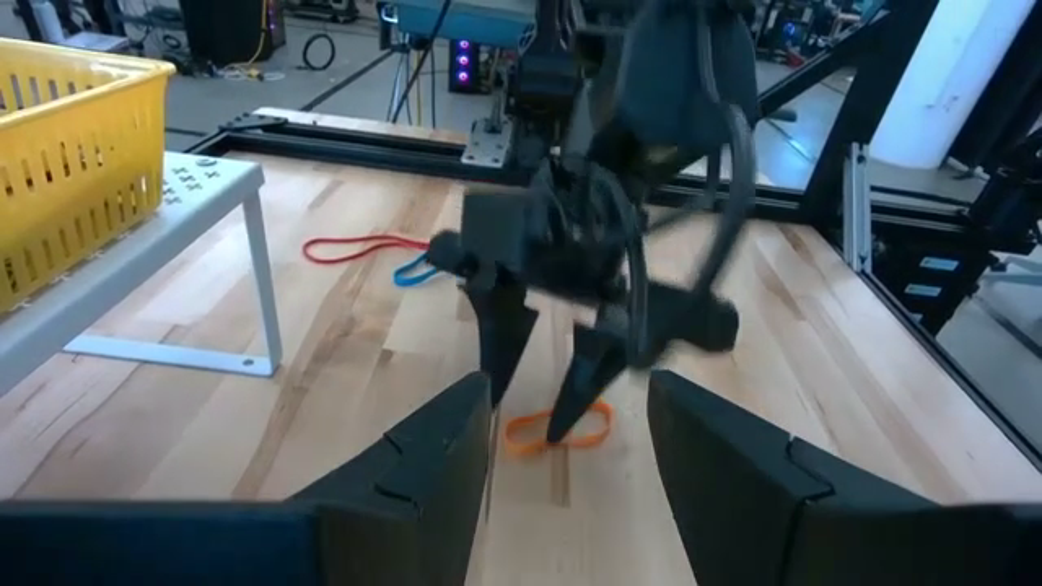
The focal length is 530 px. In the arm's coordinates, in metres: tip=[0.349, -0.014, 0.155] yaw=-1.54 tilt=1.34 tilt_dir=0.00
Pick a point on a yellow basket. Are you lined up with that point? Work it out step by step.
Yellow basket: at (82, 96)
Going straight down, the gripper lands: below the picture
Error right in the picture ≈ -0.153 m
Error up in the picture ≈ 0.092 m
Picture right, in the arm's axes = (cos(yaw), sin(yaw)) = (cos(-1.54), sin(-1.54)) = (0.031, -1.000)
Picture up, in the arm's axes = (-sin(yaw), cos(yaw)) = (1.000, 0.031)
Move = error right · picture right + error up · picture up = -0.153 · (0.031, -1.000) + 0.092 · (1.000, 0.031) = (0.087, 0.156) m
Target = tip + move = (0.349, -0.014) + (0.087, 0.156) = (0.436, 0.142) m
Length of the move = √(0.087² + 0.156²) = 0.179 m
Lined up (within 0.02 m)? 0.179 ≥ 0.02, so no
